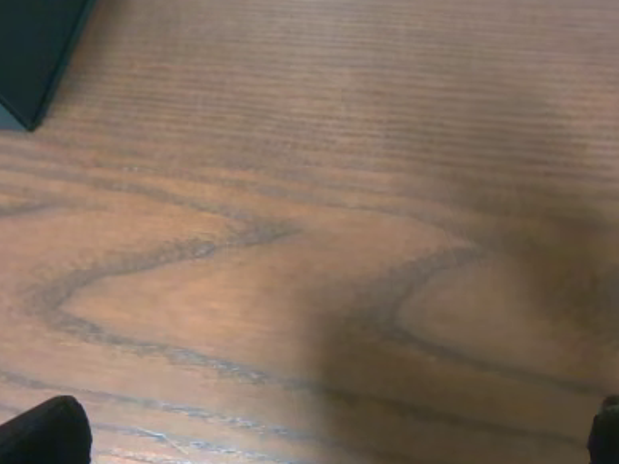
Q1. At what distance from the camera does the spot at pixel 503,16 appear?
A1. ~26.7 centimeters

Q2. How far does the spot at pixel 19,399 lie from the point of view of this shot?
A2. ~20.8 centimeters

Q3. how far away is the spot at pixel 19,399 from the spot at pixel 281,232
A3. ~12.4 centimeters

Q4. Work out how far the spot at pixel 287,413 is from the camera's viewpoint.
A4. ~19.7 centimeters

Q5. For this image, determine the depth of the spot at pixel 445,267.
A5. ~21.5 centimeters

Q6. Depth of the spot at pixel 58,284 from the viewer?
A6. ~22.7 centimeters

